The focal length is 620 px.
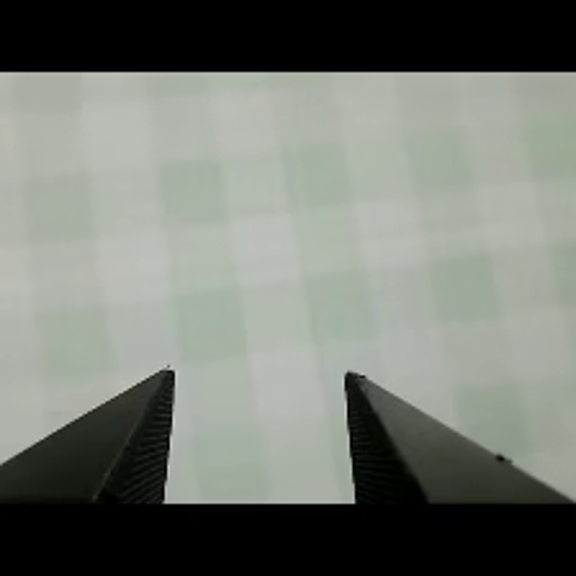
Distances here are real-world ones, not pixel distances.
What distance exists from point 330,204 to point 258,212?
44 millimetres

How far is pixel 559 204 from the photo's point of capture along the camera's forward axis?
1.258ft

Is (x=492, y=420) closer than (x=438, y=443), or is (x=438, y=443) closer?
(x=438, y=443)

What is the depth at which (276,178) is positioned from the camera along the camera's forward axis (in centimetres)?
37.3

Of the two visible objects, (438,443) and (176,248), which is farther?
(176,248)

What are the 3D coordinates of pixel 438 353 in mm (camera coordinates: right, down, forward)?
(100, 33, 365)

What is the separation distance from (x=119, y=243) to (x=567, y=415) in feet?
0.925

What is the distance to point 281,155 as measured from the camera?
0.375 meters

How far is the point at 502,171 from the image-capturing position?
0.384 metres

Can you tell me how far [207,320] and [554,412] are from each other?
21.1 centimetres

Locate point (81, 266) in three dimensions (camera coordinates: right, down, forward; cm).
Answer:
(-10.9, -1.9, 35.8)

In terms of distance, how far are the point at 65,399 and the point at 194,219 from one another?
12.7 centimetres

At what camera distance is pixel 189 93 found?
0.375m

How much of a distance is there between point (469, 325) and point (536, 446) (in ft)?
0.261

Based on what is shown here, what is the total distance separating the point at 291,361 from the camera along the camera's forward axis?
359 millimetres

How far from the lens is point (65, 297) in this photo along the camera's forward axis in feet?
1.166

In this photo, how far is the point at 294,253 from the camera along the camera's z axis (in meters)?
0.368

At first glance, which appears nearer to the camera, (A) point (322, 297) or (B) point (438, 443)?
(B) point (438, 443)

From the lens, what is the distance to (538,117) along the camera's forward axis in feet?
1.280

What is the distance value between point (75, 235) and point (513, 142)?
0.274m

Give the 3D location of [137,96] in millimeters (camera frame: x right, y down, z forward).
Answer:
(-79, -122, 373)
